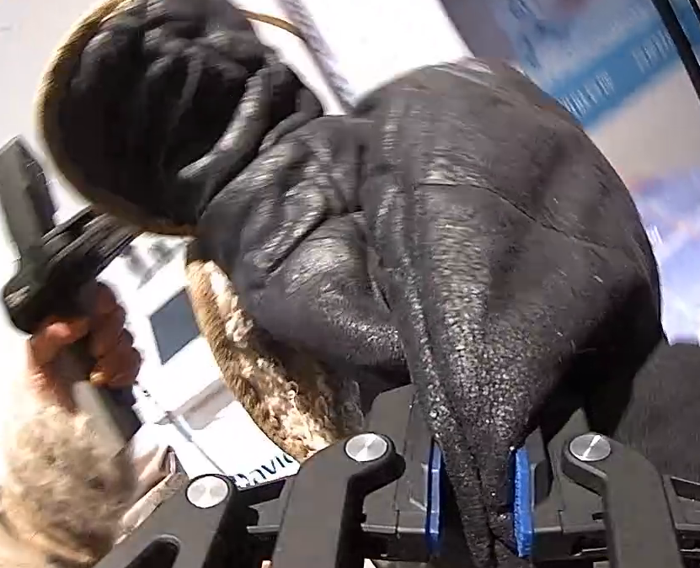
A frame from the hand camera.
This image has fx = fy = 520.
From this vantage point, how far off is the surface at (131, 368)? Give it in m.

0.343 m

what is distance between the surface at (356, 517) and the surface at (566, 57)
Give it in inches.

54.3 in

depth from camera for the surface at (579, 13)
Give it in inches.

44.9 in

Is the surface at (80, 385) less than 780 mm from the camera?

yes

